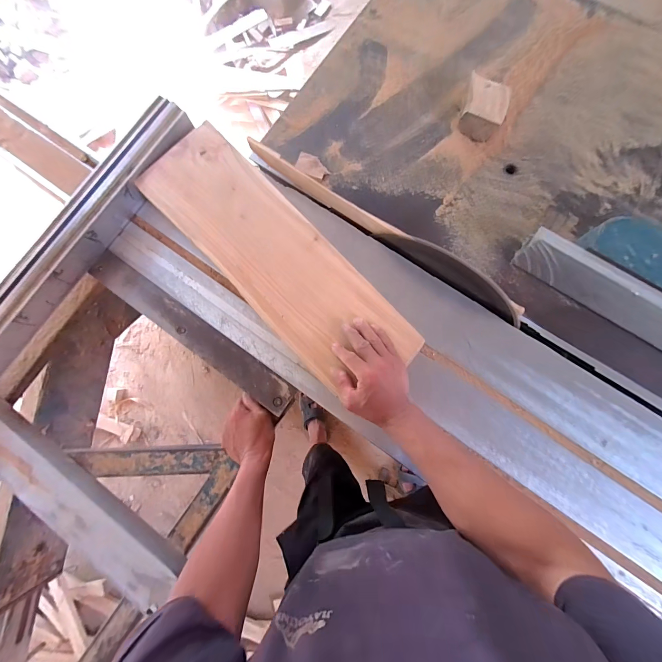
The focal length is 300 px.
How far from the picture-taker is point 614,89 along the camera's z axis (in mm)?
581

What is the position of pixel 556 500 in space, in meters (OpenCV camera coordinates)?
(0.361, 0.271, 0.484)

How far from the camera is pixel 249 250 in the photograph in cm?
52.8

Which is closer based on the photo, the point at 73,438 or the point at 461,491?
the point at 461,491

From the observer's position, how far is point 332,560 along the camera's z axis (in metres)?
0.345

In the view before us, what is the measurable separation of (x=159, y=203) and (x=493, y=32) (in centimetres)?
73.9

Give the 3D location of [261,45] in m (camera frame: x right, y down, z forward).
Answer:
(-0.376, -1.542, 1.632)

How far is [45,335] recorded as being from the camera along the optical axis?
629mm

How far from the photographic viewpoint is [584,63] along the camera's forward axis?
58.9 centimetres

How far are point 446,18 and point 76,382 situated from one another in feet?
4.658

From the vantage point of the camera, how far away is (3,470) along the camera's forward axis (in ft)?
1.838

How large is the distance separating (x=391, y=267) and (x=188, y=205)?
0.390m

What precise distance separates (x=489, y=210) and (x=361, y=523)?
2.046 feet

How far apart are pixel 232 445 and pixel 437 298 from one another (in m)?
0.450

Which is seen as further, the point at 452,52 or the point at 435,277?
the point at 452,52

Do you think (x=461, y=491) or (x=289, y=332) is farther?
(x=289, y=332)

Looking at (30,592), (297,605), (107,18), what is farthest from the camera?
(107,18)

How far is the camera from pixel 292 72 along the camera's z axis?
5.242ft

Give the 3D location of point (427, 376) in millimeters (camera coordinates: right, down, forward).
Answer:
(169, 80, 529)

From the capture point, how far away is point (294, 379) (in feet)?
1.761

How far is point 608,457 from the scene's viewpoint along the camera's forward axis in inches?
19.33

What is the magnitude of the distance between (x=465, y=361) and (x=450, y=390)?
0.057 metres

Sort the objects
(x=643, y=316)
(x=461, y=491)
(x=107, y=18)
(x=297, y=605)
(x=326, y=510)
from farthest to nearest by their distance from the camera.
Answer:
(x=107, y=18) > (x=326, y=510) > (x=643, y=316) > (x=461, y=491) > (x=297, y=605)
